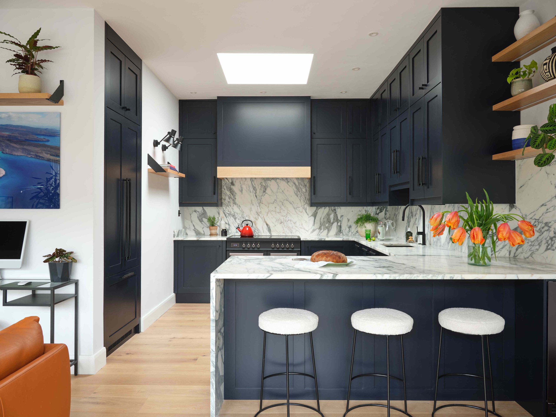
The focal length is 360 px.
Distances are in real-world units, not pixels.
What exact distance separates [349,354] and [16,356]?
1808 millimetres

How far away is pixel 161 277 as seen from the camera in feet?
14.1

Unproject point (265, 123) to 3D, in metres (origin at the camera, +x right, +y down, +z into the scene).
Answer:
(-0.16, -1.14, 4.80)

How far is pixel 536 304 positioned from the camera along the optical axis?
6.81 feet

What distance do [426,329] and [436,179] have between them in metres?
1.12

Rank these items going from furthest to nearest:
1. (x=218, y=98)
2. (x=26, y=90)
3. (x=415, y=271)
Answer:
(x=218, y=98) → (x=26, y=90) → (x=415, y=271)

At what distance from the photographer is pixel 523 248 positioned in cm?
257

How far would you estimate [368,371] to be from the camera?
2.33 metres

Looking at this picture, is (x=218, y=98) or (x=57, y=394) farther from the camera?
(x=218, y=98)

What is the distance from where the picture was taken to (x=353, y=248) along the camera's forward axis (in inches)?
185

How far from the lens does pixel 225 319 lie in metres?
2.34

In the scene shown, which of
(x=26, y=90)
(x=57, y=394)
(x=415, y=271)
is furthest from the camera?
(x=26, y=90)

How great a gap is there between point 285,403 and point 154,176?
9.04 feet

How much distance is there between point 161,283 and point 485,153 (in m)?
3.60

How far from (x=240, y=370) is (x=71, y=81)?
245 cm

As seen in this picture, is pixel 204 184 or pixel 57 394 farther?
pixel 204 184

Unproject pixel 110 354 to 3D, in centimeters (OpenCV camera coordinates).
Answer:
(-144, 125, 306)

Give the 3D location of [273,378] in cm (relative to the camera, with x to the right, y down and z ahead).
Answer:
(-3, 112, 234)

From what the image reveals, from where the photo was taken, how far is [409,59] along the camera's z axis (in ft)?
10.8

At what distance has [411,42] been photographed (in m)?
3.17

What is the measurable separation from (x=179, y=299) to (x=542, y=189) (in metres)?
4.16

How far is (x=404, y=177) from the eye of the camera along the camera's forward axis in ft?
11.4

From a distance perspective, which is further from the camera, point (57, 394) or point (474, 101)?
point (474, 101)
